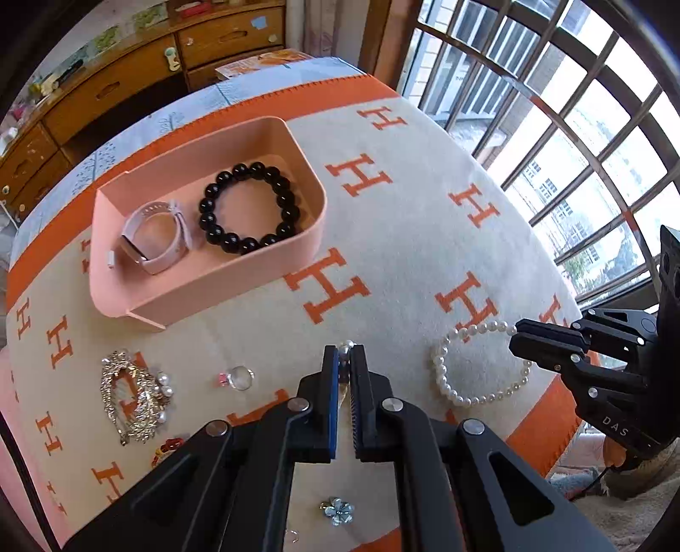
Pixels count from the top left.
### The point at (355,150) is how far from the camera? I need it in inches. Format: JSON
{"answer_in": 9}

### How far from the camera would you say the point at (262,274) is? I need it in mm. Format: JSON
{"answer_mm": 166}

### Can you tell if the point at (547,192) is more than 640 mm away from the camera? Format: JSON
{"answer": true}

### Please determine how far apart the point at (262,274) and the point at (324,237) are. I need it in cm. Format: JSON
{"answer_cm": 6}

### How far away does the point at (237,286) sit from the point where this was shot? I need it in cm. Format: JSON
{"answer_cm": 16}

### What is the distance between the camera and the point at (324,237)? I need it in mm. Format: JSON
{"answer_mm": 198}

